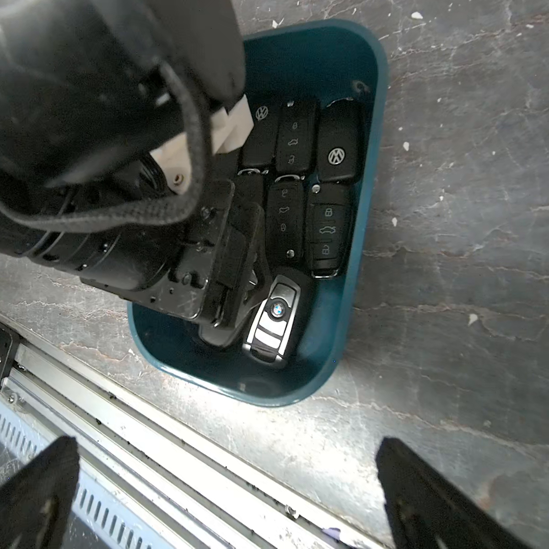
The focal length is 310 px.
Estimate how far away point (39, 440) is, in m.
0.35
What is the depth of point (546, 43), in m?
0.21
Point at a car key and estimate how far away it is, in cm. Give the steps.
Pixel: (329, 201)
Endpoints: (327, 277), (329, 183)
Size in pixels = sqrt((329 - 327)**2 + (277 - 183)**2) = 94 px
Real size ~ 6.7 cm
Distance = focal length * real size / size in pixels = 310 * 6.7 / 94 = 22.1 cm
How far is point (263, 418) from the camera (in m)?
0.25
